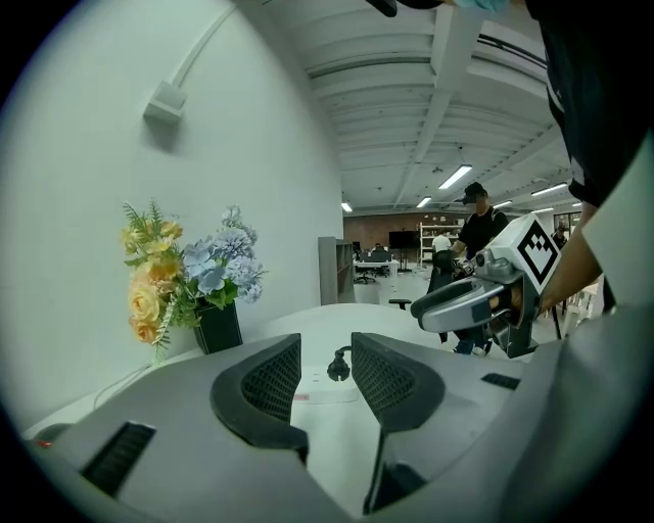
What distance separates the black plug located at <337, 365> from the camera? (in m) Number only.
0.208
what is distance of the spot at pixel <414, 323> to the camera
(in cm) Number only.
41.0
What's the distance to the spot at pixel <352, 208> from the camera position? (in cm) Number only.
440.2
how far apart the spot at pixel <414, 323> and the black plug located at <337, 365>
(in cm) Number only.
32.0
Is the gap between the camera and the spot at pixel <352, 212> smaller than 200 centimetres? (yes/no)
No
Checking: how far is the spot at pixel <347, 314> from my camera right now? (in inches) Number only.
20.1
